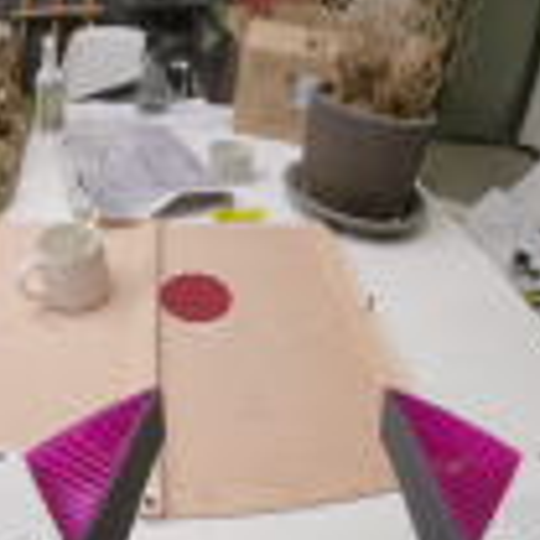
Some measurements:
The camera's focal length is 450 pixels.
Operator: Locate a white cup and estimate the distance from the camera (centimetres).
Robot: (64, 262), 47 centimetres
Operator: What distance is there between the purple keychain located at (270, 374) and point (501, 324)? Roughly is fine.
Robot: I can't find the purple keychain in this picture.
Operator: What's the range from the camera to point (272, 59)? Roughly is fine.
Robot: About 93 centimetres.
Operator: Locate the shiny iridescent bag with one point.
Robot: I don't see the shiny iridescent bag anywhere in the frame.
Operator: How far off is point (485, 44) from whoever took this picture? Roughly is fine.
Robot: I'd say 323 centimetres.
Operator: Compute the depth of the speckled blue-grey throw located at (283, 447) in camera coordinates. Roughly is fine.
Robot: This image doesn't seem to have a speckled blue-grey throw in it.
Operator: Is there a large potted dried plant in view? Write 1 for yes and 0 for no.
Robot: 1
